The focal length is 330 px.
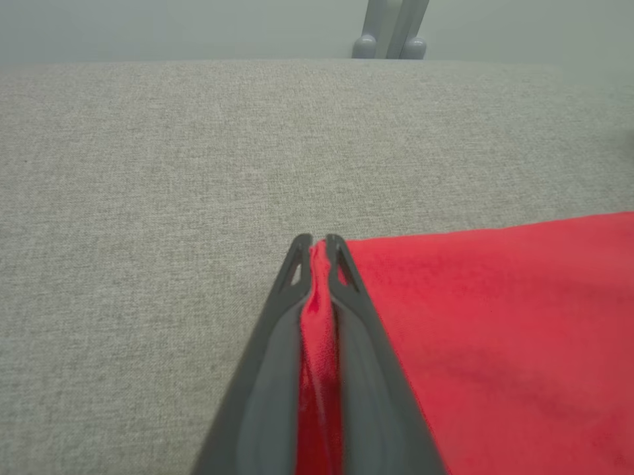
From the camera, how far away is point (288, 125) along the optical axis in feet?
0.652

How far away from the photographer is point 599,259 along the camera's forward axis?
0.164 metres

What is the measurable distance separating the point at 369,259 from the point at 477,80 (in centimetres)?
20.3

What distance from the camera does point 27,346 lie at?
0.121 m

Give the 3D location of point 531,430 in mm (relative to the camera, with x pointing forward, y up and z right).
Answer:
(124, -74, 83)

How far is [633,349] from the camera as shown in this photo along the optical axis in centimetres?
14.4

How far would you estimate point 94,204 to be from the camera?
155mm

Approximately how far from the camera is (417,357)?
0.424 feet

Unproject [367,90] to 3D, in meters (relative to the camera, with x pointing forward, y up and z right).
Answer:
(0.230, 0.107, 0.037)

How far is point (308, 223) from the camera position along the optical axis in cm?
16.1

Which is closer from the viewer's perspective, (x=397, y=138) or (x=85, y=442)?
(x=85, y=442)

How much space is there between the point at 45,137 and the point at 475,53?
0.655 m

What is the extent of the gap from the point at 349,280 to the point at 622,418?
0.458 ft

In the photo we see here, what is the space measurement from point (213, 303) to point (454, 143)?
0.172 meters

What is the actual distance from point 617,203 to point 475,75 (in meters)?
0.142

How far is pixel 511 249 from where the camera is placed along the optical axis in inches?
6.30

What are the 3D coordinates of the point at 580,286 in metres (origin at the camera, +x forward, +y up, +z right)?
(0.154, -0.024, 0.126)

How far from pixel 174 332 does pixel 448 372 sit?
0.111m

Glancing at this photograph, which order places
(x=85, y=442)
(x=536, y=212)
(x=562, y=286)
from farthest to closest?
1. (x=536, y=212)
2. (x=562, y=286)
3. (x=85, y=442)

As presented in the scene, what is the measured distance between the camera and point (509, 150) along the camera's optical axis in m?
0.207

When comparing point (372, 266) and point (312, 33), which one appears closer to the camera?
point (372, 266)

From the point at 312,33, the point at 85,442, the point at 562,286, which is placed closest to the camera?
the point at 85,442

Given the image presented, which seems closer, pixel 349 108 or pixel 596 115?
pixel 349 108
